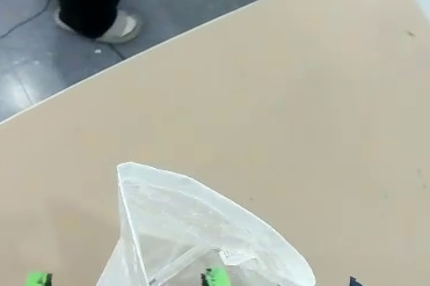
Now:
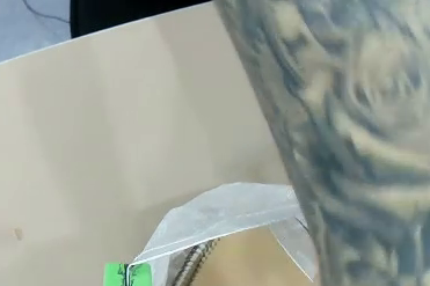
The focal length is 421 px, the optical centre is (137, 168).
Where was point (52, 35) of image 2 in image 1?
[9, 67]
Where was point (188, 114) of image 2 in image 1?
[111, 199]
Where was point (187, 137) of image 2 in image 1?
[113, 226]
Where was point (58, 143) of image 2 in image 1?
out of view
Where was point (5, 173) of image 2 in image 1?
out of view
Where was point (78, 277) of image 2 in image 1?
out of view
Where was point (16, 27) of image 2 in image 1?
out of view
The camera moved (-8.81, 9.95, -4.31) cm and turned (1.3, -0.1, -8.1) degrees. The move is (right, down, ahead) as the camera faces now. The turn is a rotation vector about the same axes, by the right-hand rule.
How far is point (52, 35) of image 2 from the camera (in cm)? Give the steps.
In image 1: (9, 67)
Lens distortion: too large to triangulate
Estimated depth ~ 145.1 cm
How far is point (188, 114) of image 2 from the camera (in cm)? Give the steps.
In image 1: (111, 199)
Lens distortion: small
With the camera's turn undone = (111, 199) rotated by (-1.3, 0.1, 8.1) degrees = (107, 205)
Disparity in y = 205 - 114 = 91 px
Pixels from centre = 205 - 168 = 37 px
Depth = (focal length * move down - pixels from centre * move ahead) / disparity = (421 * 9.95 - 37 * (-4.31)) / 91 = (4188.95 - (-159.47)) / 91 = 4348.42 / 91 = 47.8 cm
